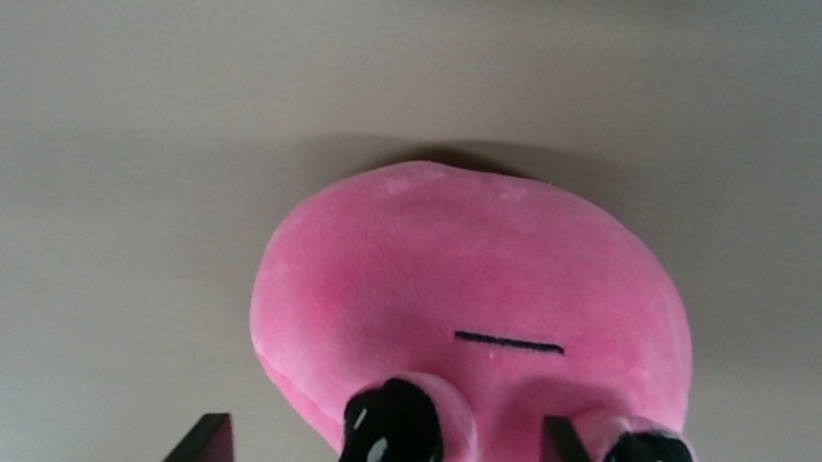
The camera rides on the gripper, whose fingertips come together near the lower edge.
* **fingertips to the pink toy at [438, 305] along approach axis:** 3 centimetres
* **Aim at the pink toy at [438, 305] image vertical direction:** up
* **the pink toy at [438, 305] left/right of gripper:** right
